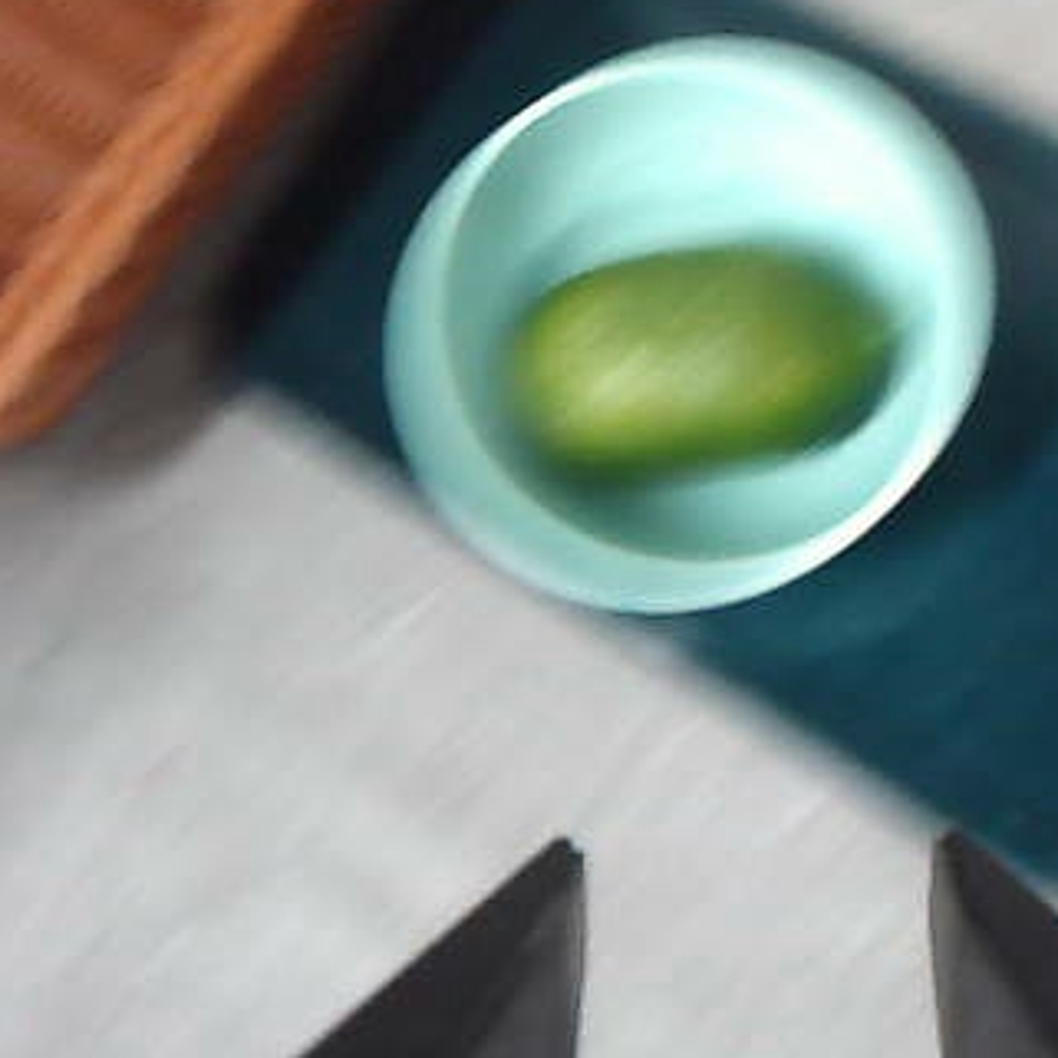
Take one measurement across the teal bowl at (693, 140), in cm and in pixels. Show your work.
Actual size ≈ 11.9 cm
Edges: (498, 132), (882, 517)
Size in the image = √((882 − 498)² + (517 − 132)²) = 544 px
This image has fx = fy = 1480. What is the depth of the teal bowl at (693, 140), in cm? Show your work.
Distance = focal length × actual size / size in the image = 1480 × 11.9 / 544 = 32.4 cm
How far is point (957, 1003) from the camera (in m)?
0.11
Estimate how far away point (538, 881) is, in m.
0.11
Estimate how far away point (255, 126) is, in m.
0.38
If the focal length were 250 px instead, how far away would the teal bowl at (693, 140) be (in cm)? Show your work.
Distance = focal length × actual size / size in the image = 250 × 11.9 / 544 = 5.5 cm
